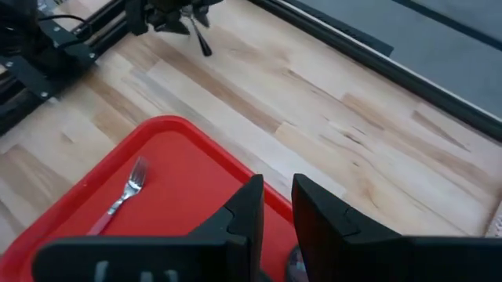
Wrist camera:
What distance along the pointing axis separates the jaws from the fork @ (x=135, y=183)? 26 centimetres
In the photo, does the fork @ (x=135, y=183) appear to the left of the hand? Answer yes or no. Yes
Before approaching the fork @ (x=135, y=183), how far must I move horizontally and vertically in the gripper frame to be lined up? Left 20 centimetres, down 15 centimetres
